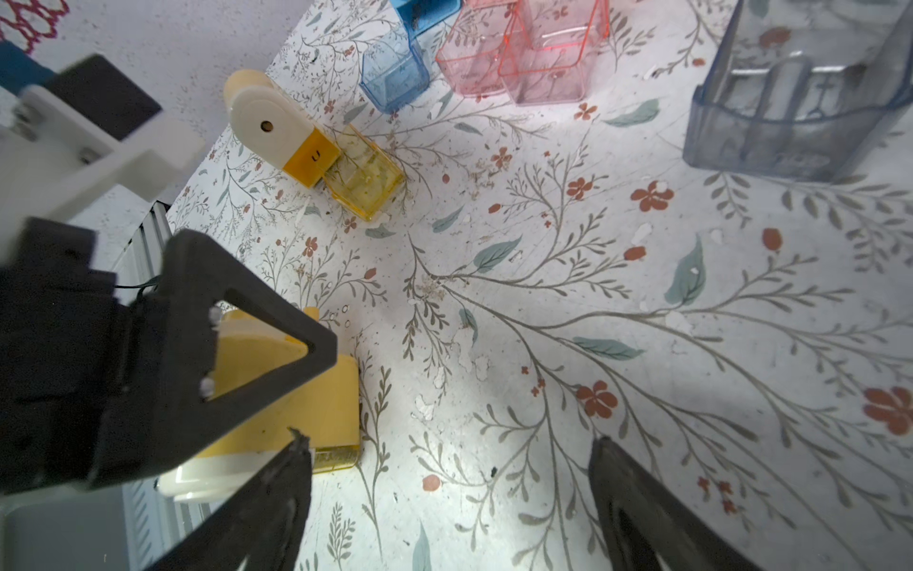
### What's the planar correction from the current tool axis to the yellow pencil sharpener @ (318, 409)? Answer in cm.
7.3 cm to the left, 4.6 cm down

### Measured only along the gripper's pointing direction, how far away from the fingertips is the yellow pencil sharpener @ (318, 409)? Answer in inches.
2.4 in

